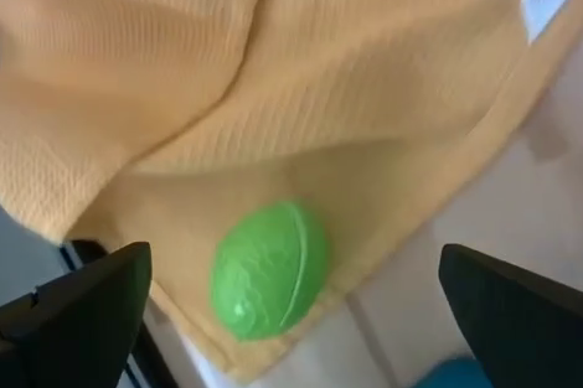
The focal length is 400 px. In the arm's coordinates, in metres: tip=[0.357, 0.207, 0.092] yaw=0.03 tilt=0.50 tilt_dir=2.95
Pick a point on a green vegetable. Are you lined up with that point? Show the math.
Green vegetable: pixel (273, 249)
Where the gripper would land: (369, 195)
Error right in the image ≈ -0.026 m
Error up in the image ≈ -0.015 m
Image right, in the arm's axes = (cos(yaw), sin(yaw)) = (cos(0.03), sin(0.03)) = (1.000, 0.030)
Image up, in the arm's axes = (-sin(yaw), cos(yaw)) = (-0.030, 1.000)
Move = error right × image right + error up × image up = -0.026 × (1.000, 0.030) + (-0.015) × (-0.030, 1.000) = (-0.026, -0.016) m
Target = tip + move = (0.357, 0.207) + (-0.026, -0.016) = (0.331, 0.191) m
Distance to move = √((-0.026)² + (-0.016)²) = 0.031 m
Lined up (within 0.02 m)? 0.031 ≥ 0.02, so no
